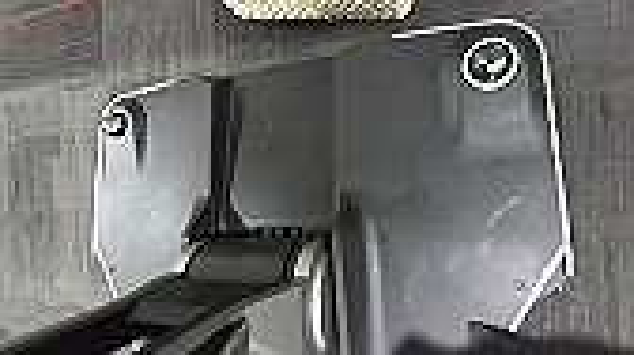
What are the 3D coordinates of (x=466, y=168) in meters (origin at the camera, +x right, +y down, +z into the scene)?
(0.174, -0.014, 0.362)

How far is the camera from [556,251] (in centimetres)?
32.7

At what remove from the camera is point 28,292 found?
3.485ft

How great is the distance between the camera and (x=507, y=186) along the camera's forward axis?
1.137 feet

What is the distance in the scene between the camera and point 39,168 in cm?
102.0

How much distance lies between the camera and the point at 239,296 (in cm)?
29.4

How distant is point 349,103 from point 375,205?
0.432 ft

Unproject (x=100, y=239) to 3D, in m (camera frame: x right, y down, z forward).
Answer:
(-0.344, 0.098, 0.542)

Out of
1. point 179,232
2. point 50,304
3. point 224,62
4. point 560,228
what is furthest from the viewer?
point 50,304

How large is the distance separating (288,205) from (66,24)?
98.5cm

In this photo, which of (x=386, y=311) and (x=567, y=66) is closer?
(x=386, y=311)

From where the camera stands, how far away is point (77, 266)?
0.977 m

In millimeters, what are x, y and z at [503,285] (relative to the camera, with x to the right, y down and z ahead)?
(202, 108, 339)

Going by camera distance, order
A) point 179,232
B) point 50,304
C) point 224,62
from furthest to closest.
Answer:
1. point 50,304
2. point 224,62
3. point 179,232

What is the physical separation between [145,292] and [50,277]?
0.975 meters

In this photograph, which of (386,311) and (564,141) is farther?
(564,141)

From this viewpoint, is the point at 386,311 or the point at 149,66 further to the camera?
the point at 149,66

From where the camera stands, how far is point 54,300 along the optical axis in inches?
40.12

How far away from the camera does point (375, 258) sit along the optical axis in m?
0.385

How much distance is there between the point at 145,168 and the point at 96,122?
0.560 meters

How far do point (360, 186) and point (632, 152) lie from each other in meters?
0.476

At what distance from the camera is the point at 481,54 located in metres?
0.354

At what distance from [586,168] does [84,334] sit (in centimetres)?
71.0
